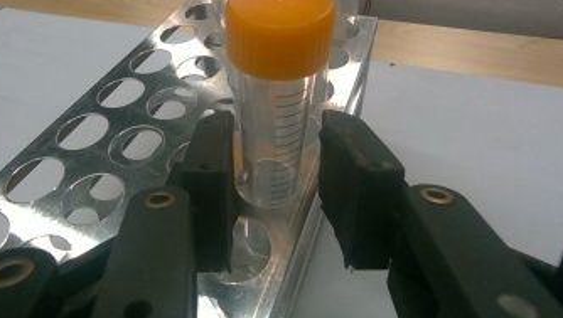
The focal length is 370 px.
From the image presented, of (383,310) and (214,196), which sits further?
(383,310)

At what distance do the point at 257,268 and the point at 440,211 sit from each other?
1.80 inches

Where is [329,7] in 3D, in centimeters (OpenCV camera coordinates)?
(0.8, -2.5, 5.9)

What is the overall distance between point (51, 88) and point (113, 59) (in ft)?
0.174

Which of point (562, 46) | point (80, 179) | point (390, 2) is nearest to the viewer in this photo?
point (80, 179)

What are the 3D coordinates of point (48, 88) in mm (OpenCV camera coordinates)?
(-180, -55, 266)

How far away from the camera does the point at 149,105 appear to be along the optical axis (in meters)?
0.135

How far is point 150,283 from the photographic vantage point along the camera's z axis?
5.0 cm

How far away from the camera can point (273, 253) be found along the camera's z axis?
0.096 metres

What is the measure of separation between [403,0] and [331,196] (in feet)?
6.446

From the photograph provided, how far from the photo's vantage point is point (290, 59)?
6.3cm

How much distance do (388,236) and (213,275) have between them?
0.041 metres

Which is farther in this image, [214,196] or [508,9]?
[508,9]

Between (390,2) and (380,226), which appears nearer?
(380,226)

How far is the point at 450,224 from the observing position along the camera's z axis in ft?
0.221

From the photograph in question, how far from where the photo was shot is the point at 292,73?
6.2cm

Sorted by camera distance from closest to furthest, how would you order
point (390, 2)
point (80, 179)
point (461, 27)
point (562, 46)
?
point (80, 179), point (562, 46), point (461, 27), point (390, 2)

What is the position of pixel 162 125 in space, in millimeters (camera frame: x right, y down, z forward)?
(-42, -12, 127)

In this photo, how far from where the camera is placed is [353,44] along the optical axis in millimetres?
161

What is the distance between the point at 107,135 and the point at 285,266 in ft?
0.256

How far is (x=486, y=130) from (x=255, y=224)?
186 millimetres

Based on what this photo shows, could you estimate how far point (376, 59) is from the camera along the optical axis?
310 millimetres

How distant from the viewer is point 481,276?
0.056 meters
